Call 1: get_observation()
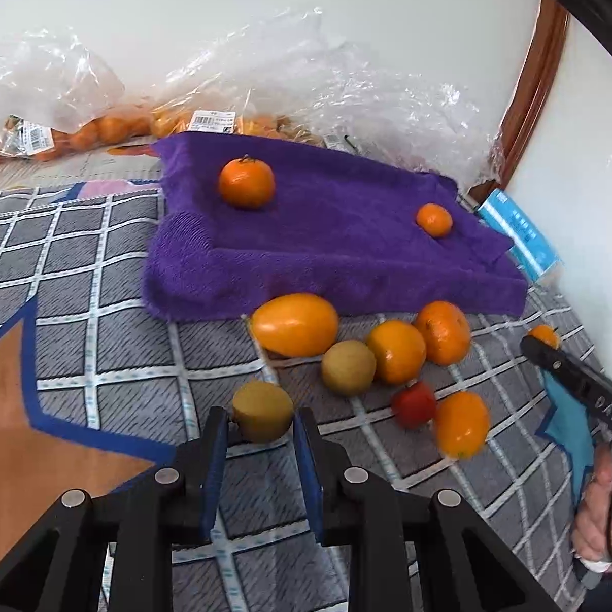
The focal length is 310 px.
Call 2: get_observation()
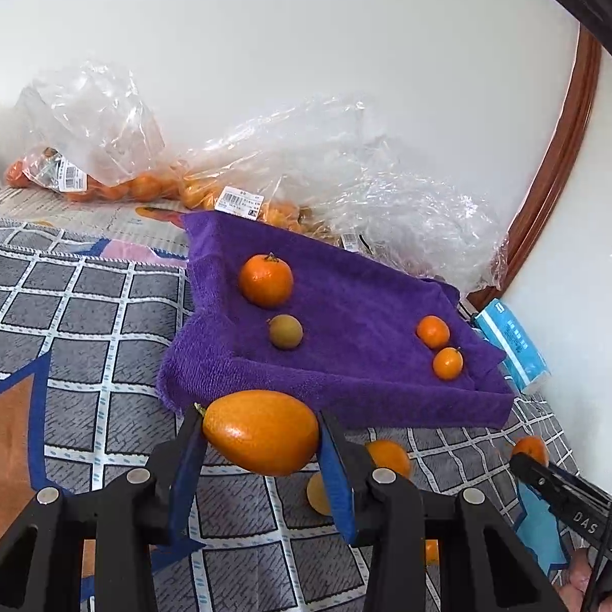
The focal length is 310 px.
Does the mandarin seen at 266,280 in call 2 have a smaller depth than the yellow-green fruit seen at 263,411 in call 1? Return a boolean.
False
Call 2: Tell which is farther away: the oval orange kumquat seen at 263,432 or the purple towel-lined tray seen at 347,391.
purple towel-lined tray
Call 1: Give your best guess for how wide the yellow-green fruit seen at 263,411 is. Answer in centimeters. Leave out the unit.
2.3
